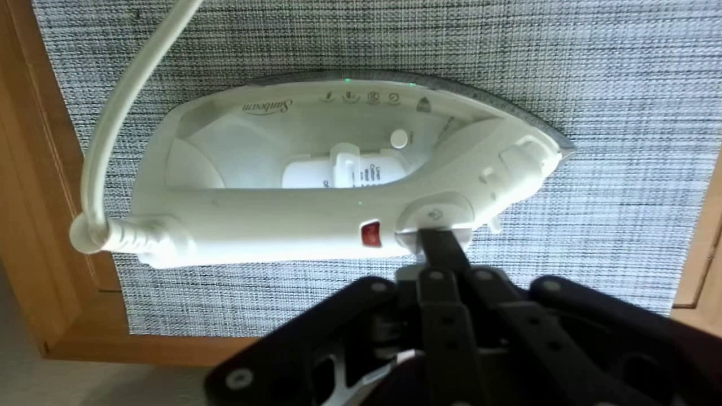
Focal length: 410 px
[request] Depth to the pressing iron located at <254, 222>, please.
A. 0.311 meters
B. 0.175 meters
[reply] B
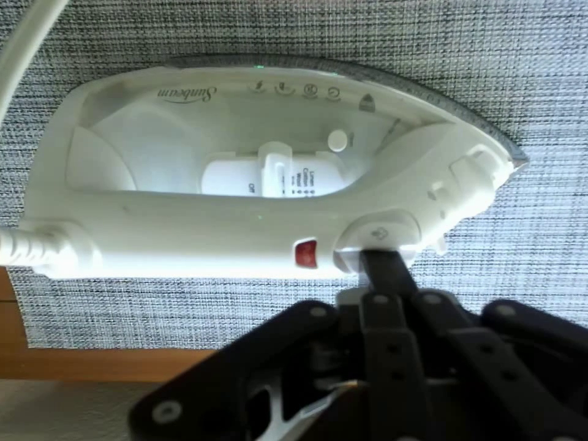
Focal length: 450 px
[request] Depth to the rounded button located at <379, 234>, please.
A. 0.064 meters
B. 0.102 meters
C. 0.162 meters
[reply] C
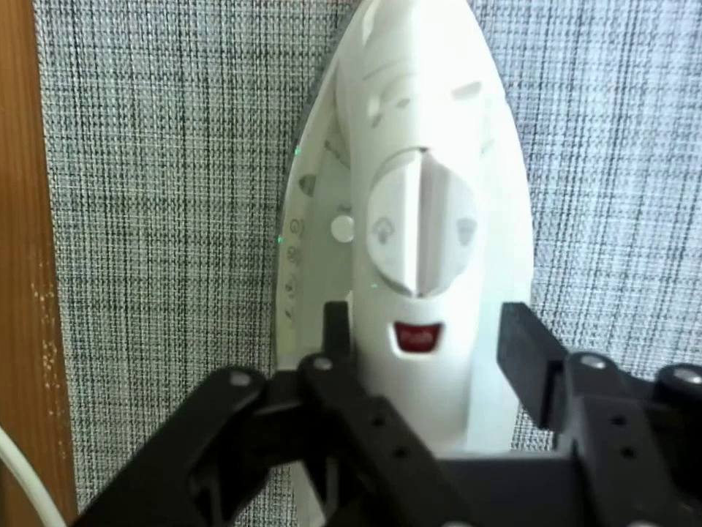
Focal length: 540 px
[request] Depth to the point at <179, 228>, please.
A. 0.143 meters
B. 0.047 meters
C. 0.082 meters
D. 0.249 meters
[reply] D
